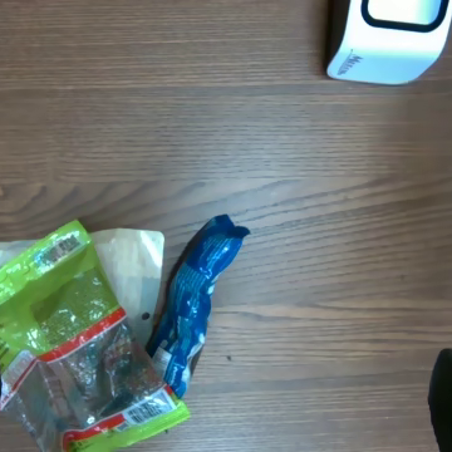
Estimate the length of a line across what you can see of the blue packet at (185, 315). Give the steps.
True size ≈ 15.1 cm
Opposite edges: (162, 375), (226, 215)
Size in the image = √((226 - 162)² + (375 - 215)²) = 172 px
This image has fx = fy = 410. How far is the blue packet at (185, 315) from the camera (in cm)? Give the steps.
Distance from the camera = focal length · true size / size in the image = 410 · 15.1 / 172 = 36.0 cm
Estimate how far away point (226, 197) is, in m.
0.391
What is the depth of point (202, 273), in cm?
34.4
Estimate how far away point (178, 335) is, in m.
0.347
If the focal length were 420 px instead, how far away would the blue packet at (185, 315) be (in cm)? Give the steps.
Distance from the camera = focal length · true size / size in the image = 420 · 15.1 / 172 = 36.9 cm
